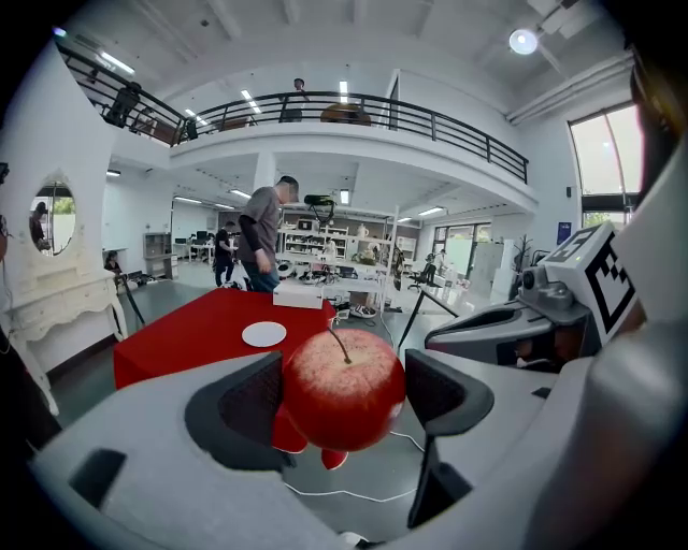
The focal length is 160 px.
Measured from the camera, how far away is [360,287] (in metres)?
2.73

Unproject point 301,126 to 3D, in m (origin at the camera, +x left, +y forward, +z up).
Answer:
(0.620, 1.874, 2.172)

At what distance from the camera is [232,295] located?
0.80 metres

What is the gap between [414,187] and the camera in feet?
11.64

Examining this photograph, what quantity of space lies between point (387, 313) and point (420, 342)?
2.783ft

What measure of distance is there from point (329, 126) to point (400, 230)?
4320 mm

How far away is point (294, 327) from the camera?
61.2cm

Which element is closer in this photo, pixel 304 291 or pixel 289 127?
pixel 304 291

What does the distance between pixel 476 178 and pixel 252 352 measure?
3585 millimetres

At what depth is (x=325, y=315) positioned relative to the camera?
0.74 metres

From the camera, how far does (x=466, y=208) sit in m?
4.26

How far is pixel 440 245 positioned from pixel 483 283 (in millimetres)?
2520

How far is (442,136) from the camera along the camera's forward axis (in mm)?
2132

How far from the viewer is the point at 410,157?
2.06 meters

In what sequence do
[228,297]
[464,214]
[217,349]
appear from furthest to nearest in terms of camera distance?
1. [464,214]
2. [228,297]
3. [217,349]

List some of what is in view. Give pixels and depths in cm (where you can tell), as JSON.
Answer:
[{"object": "apple", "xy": [344, 389]}, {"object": "plate", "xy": [262, 334], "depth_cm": 52.0}]

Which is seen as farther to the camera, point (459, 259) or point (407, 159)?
point (459, 259)

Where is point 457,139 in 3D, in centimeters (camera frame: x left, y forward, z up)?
(-210.5, 211.7, 248.2)
